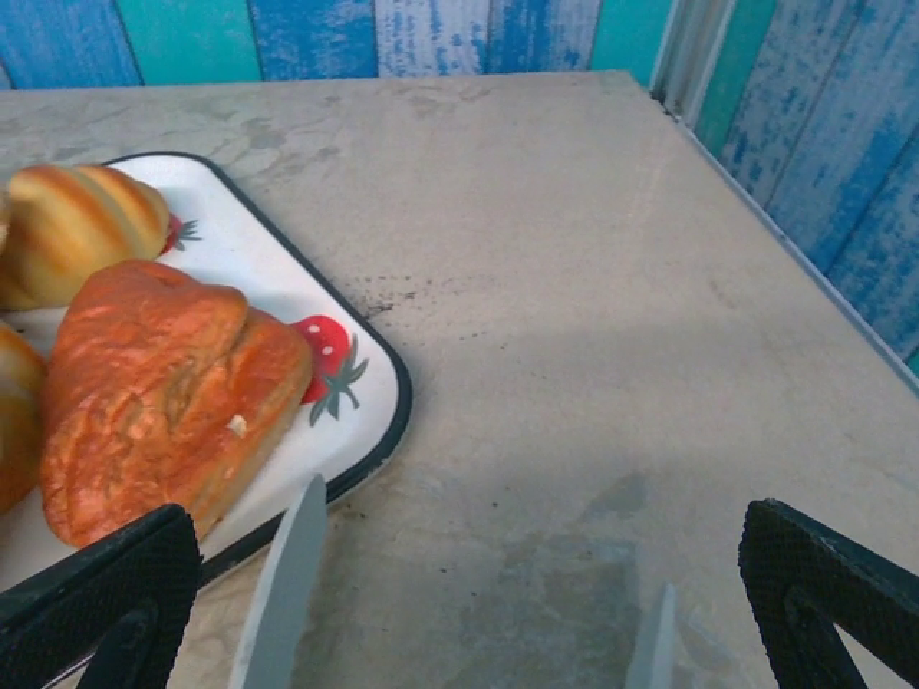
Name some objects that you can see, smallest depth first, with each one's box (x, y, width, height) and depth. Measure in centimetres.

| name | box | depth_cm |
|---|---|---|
| orange-brown bread | [40, 260, 272, 287] | 19.3 |
| yellow striped bread roll | [0, 322, 46, 192] | 20.1 |
| white strawberry tray | [0, 152, 412, 439] | 23.2 |
| yellow striped bread roll | [0, 164, 169, 146] | 24.7 |

